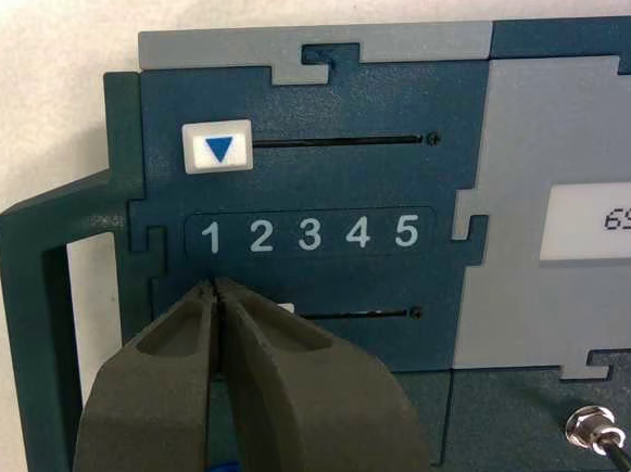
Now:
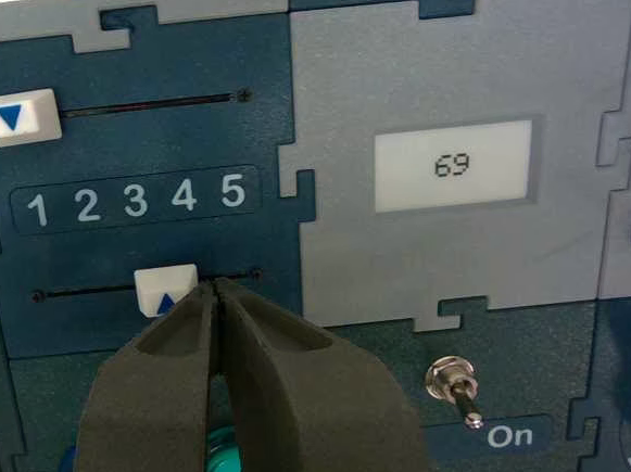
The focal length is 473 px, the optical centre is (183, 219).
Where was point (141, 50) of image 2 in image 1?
[339, 87]
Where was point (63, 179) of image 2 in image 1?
[242, 209]
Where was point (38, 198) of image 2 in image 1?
[213, 225]
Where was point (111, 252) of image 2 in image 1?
[277, 283]
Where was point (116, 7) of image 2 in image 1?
[320, 42]
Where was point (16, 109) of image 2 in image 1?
[227, 141]
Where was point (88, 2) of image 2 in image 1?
[293, 36]
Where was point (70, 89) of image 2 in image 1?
[262, 120]
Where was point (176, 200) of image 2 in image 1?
[350, 236]
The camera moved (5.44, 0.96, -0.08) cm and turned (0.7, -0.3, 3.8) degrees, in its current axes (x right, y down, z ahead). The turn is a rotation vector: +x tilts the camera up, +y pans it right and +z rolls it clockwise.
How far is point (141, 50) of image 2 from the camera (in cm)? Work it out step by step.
Match in image 1: (339, 87)
Lens distortion: small
With the camera's turn undone = (339, 87) rotated by (-0.7, 0.3, -3.8) degrees = (332, 83)
Parallax in x = 332 - 141 = 191 px
Pixels from centre = 332 - 183 = 149 px
Depth = (focal length * move right - pixels from centre * move ahead) / parallax = (473 * 5.44 - 149 * (-0.08)) / 191 = (2573.12 - (-11.92)) / 191 = 2585.04 / 191 = 13.5 cm
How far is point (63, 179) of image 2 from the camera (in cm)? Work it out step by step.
Match in image 1: (242, 209)
Lens distortion: small
With the camera's turn undone = (242, 209) rotated by (-0.7, 0.3, -3.8) degrees = (244, 211)
Parallax in x = 244 - 63 = 181 px
Pixels from centre = 244 - 183 = 61 px
Depth = (focal length * move right - pixels from centre * move ahead) / parallax = (473 * 5.44 - 61 * (-0.08)) / 181 = (2573.12 - (-4.88)) / 181 = 2578 / 181 = 14.2 cm
